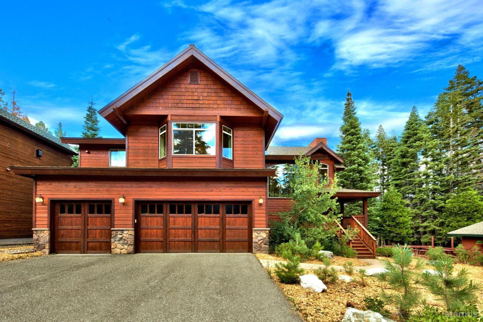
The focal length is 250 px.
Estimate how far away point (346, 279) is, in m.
6.516
